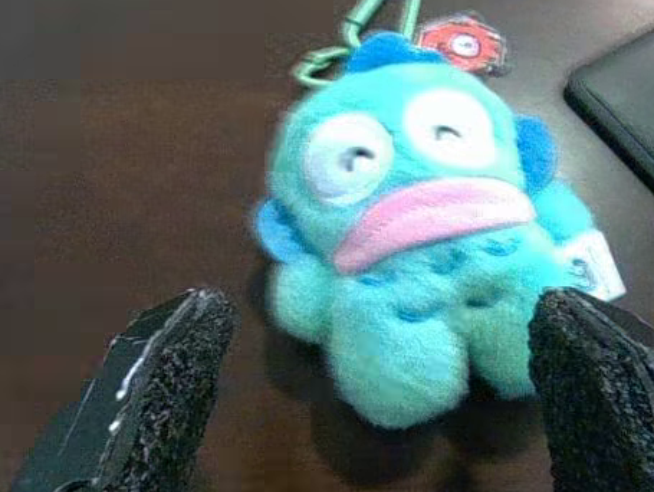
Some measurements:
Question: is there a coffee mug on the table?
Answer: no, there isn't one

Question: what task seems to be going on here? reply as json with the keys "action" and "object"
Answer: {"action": "pick up", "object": "plush toy"}

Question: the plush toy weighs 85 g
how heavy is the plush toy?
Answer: 85 g

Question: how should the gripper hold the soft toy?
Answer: gently, around its body

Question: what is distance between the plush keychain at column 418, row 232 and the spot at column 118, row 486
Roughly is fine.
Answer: Just about 78 millimeters.

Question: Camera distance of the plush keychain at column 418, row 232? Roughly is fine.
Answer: I'd estimate 123 millimeters.

